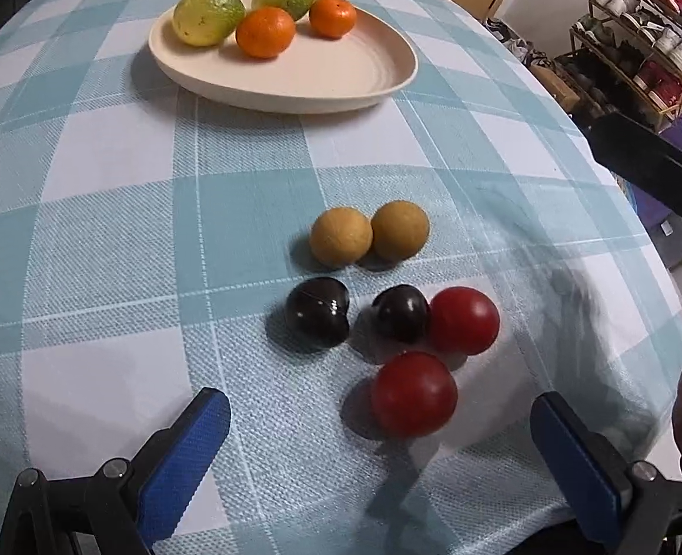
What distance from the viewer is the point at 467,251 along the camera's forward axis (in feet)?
0.618

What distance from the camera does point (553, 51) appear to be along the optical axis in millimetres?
1626

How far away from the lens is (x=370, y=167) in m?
0.199

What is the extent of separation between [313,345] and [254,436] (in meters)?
0.041

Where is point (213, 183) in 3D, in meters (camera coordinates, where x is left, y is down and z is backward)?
(0.063, -0.046, -0.166)

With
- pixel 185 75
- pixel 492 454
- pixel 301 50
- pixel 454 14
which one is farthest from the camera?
pixel 454 14

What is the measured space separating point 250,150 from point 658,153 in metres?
0.183

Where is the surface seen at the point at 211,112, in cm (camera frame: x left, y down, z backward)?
(7.9, -9.7, -18.9)

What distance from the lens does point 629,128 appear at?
0.259 feet

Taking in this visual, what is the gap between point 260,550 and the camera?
3.87 inches

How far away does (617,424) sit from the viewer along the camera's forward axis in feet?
0.523

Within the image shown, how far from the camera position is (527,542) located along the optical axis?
4.47 inches

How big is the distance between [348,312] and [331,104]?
113 millimetres

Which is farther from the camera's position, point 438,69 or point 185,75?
point 438,69

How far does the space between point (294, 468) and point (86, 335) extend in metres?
0.097

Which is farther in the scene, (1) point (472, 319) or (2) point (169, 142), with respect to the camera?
(2) point (169, 142)

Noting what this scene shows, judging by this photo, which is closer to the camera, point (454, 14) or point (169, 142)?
point (169, 142)

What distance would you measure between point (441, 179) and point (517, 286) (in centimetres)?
7.9

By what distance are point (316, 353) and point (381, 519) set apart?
0.232ft

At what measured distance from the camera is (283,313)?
14.5cm

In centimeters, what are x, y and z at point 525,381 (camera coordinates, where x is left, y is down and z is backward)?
(-9.1, 5.2, -15.8)

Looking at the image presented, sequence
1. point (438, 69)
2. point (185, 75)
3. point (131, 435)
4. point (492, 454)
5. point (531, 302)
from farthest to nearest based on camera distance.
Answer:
point (438, 69) → point (531, 302) → point (185, 75) → point (492, 454) → point (131, 435)

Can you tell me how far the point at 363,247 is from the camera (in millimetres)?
148
